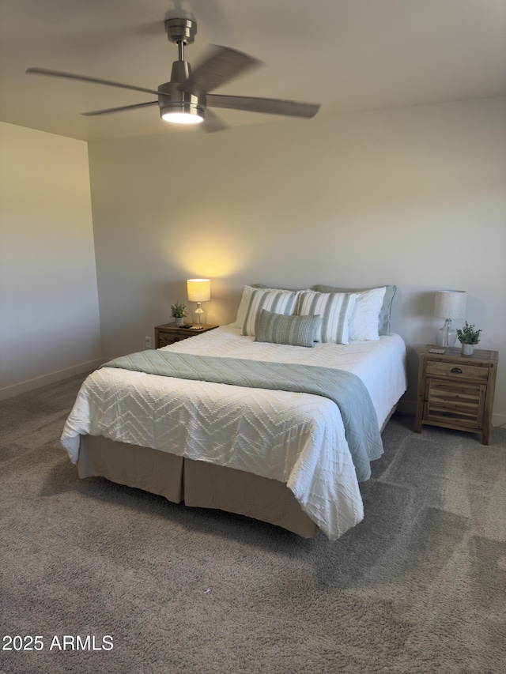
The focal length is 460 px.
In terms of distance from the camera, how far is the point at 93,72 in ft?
9.46

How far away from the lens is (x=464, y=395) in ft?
11.1

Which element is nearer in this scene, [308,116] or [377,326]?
[308,116]

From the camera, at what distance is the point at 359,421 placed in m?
2.40

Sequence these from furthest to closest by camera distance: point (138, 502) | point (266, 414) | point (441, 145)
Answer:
point (441, 145), point (138, 502), point (266, 414)

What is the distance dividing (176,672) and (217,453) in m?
0.95

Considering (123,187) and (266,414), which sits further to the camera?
(123,187)

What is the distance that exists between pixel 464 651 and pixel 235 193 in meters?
3.87

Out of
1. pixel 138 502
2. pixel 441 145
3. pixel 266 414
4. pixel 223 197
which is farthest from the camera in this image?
pixel 223 197

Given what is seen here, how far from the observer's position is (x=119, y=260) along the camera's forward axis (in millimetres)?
5160

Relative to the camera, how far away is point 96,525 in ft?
7.97

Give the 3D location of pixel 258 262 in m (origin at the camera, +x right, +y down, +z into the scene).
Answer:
(0.06, -0.72, 4.42)

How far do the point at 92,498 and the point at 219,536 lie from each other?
851 mm

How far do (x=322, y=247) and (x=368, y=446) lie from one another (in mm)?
2136

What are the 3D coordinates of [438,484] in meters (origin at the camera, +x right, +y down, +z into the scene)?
(1.15, 0.92, 2.83)

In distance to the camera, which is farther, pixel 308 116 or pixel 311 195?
pixel 311 195

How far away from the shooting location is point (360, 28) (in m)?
2.27

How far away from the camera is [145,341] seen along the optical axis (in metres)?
5.20

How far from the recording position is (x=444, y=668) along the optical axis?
5.27 ft

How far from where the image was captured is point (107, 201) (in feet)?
16.7

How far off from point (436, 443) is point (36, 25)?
3568mm

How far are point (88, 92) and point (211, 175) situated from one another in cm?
150

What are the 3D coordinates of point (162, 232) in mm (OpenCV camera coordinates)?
(-968, -1115, 4871)
